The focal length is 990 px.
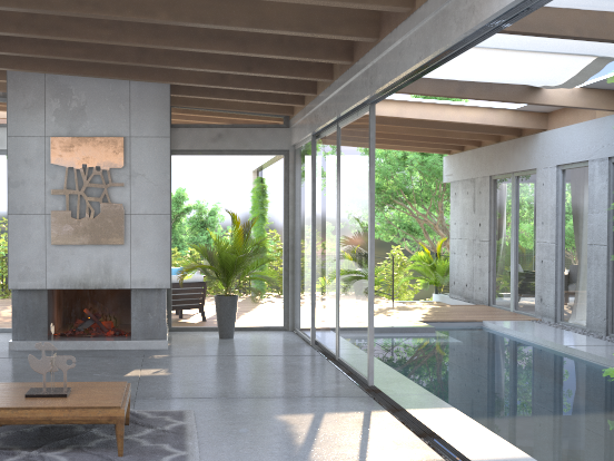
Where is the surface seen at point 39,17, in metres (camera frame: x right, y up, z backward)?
(-2.54, 2.03, -9.25)

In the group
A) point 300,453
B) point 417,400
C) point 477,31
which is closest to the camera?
point 477,31

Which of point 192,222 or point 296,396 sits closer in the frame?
point 296,396

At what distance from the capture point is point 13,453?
256 inches

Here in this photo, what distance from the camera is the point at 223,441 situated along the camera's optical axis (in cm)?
710

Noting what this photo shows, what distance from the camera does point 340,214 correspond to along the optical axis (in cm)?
1127

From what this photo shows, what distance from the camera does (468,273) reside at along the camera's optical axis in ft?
66.9

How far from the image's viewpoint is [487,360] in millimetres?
12115

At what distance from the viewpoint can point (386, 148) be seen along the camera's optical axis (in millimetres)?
21908

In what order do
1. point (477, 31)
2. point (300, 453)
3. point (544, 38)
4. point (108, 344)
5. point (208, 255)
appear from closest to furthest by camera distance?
point (477, 31) → point (300, 453) → point (544, 38) → point (108, 344) → point (208, 255)

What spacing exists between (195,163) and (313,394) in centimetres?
619

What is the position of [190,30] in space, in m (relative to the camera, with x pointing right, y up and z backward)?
(-1.11, 1.91, -9.45)

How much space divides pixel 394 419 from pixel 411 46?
2945 millimetres

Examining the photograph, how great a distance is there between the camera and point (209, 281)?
13308 mm

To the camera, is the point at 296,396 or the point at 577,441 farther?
the point at 296,396

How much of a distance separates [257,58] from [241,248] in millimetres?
3821

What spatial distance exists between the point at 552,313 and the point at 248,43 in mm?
8502

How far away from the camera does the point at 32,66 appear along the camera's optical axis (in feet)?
37.8

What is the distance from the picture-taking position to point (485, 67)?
39.7 ft

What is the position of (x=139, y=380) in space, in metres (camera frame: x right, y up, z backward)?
(-1.69, -1.52, -9.85)

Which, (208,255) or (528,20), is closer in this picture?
(528,20)

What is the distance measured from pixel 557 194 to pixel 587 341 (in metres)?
3.18

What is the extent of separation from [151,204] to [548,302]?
281 inches
